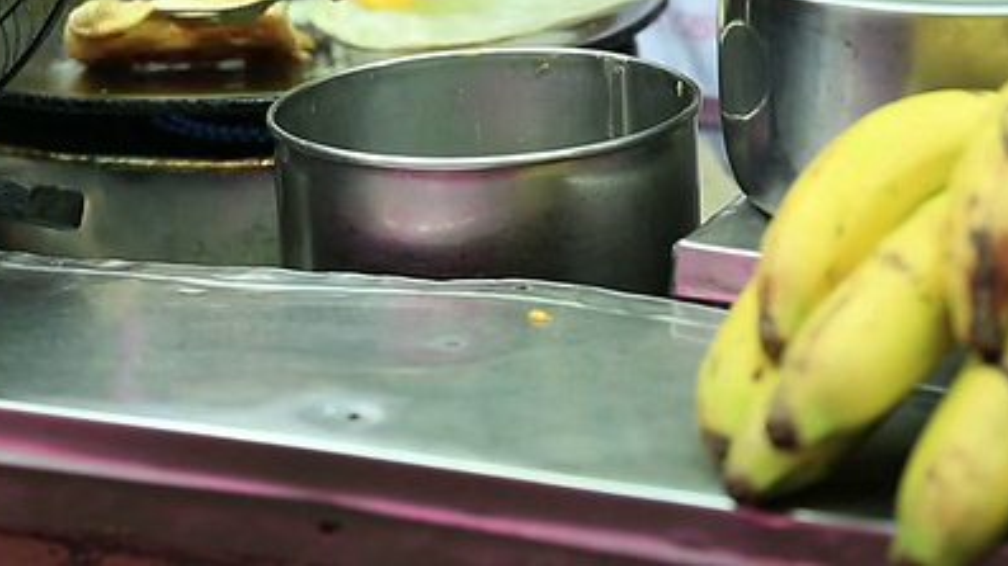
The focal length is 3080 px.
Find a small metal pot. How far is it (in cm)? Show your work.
Pixel: (488, 166)
Edges: (275, 171), (696, 166)
Apparent size = sqrt((696 - 275)**2 + (171 - 166)**2) = 421 px
Actual size ~ 24.9 cm
Distance = focal length * actual size / apparent size = 3080 * 24.9 / 421 = 182.2 cm
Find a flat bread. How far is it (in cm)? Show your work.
Pixel: (179, 36)
Edges: (67, 29), (311, 39)
Apparent size = sqrt((311 - 67)**2 + (39 - 29)**2) = 244 px
Actual size ~ 17.7 cm
Distance = focal length * actual size / apparent size = 3080 * 17.7 / 244 = 223.4 cm
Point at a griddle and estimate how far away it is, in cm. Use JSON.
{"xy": [212, 90], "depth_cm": 217.6}
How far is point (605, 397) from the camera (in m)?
1.614
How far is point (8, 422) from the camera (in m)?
1.623
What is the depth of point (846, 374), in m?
1.473
